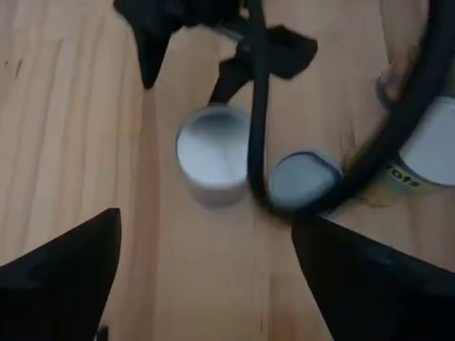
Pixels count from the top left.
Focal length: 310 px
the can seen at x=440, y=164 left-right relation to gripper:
Right.
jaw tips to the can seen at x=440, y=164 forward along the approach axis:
10.8 centimeters.
